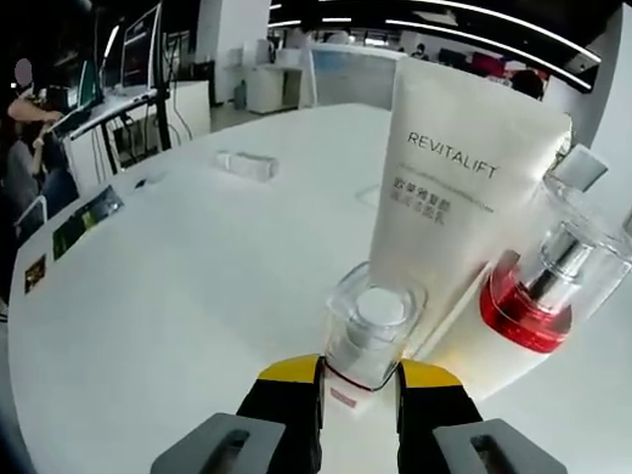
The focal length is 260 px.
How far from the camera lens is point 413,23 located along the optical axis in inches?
141.23

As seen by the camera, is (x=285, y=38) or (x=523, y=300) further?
(x=285, y=38)

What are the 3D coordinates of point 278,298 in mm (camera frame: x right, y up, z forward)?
(-33, -53, 218)

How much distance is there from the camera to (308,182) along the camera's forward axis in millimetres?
372

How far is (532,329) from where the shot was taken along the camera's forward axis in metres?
0.06

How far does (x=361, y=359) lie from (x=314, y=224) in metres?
0.22

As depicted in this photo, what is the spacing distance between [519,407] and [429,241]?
19.0 centimetres

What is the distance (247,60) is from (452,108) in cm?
404.2

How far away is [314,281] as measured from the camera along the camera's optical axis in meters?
0.23

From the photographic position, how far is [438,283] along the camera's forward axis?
0.09m

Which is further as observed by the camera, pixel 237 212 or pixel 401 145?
pixel 237 212

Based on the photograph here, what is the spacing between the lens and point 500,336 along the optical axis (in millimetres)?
65

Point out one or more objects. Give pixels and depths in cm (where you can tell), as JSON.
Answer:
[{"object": "small clear bottle", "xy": [370, 332]}, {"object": "white REVITALIFT tube", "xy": [456, 206], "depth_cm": 7.3}, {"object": "red-bottomed glass bottle", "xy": [548, 283]}, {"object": "white table", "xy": [171, 302], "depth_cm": 20.7}]

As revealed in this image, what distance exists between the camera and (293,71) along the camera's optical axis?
10.063 ft

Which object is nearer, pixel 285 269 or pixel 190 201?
pixel 285 269

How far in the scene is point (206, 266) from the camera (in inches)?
9.53

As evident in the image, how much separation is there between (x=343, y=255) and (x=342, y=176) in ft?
0.57

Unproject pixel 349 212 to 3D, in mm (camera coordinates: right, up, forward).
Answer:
(42, 31, 320)
